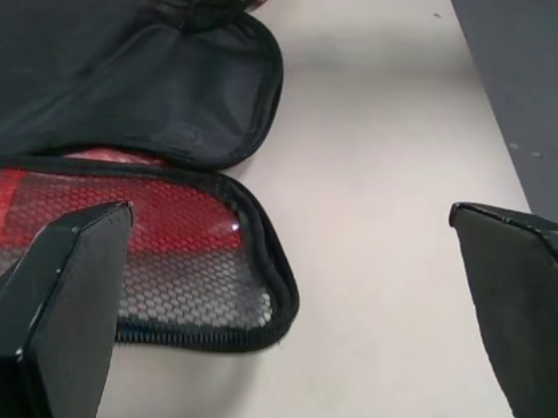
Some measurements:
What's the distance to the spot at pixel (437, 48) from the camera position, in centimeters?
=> approximately 34.3 centimeters
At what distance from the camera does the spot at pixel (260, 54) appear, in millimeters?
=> approximately 298 millimeters
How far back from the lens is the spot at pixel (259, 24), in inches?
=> approximately 11.8 inches
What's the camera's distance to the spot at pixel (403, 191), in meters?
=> approximately 0.269 meters
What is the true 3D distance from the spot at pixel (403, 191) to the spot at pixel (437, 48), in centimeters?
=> approximately 12.8 centimeters
